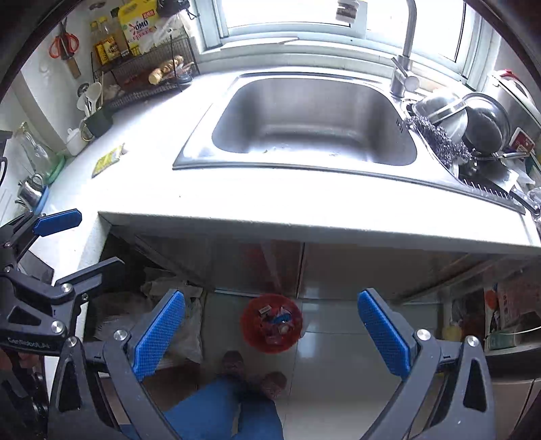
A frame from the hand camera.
Estimate the distance from the camera to the spot at pixel (327, 179). Give it in cm. Digits only.
26.1
between the spot at pixel (308, 346) and the spot at pixel (151, 90) which is further from camera
spot at pixel (308, 346)
What's nearer the camera in this picture, the spot at pixel (186, 210) or the spot at pixel (399, 104)?
spot at pixel (186, 210)
Estimate the distance from the camera to the spot at pixel (378, 341). Give it in cm. Digits only.
7.9
What distance separates the spot at pixel (201, 150) from the camera (cm)? Digits only.
31.6
how far away is the spot at pixel (186, 210) from the spot at pixel (378, 341)
Give it in cm. Digits only.
25.6
